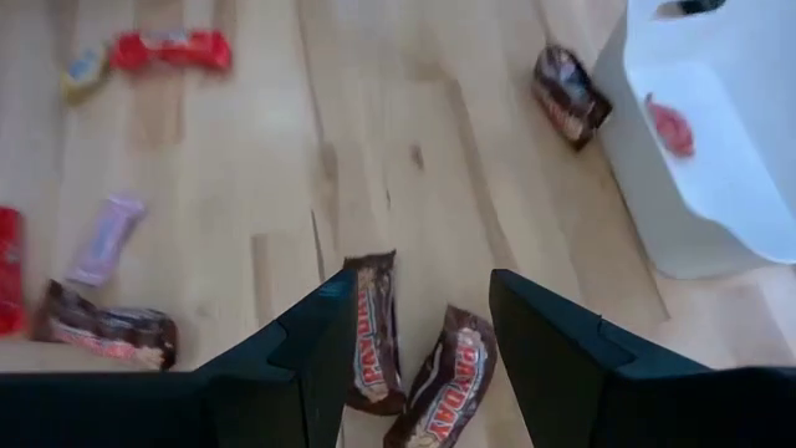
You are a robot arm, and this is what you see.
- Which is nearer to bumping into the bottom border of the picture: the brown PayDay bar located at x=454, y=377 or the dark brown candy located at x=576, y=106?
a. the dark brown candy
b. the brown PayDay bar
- b
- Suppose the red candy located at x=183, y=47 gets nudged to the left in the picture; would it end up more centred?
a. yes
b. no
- b
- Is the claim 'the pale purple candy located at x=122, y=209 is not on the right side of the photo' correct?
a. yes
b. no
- a
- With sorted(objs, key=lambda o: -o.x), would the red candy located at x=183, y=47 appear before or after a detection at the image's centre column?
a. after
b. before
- a
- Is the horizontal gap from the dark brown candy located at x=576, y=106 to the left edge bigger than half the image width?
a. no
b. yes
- b
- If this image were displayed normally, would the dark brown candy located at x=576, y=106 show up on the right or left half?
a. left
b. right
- b
